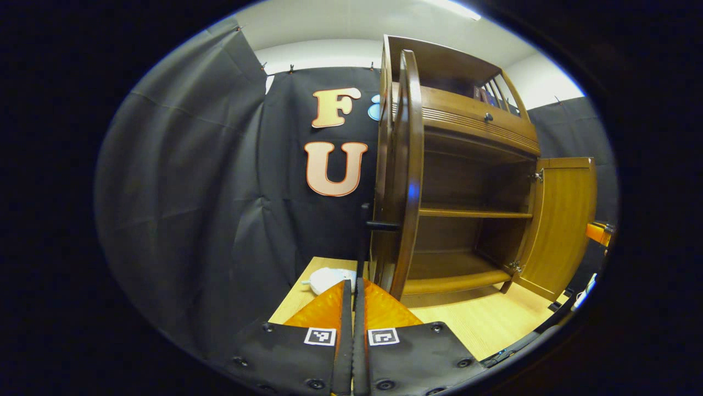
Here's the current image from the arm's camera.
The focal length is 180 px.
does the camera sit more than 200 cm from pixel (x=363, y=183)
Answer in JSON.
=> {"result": false}
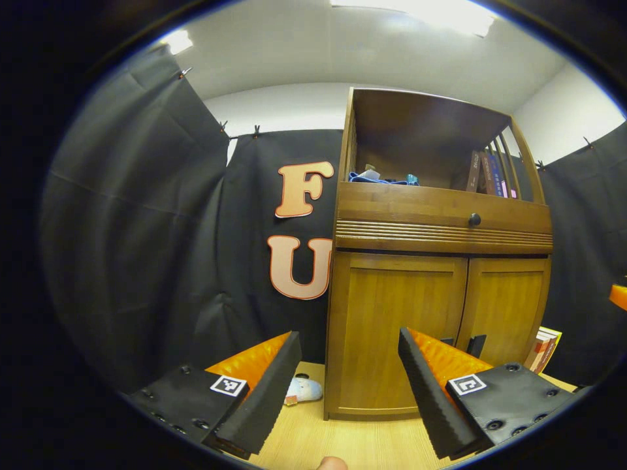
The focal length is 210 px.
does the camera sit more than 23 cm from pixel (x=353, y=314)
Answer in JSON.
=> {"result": true}
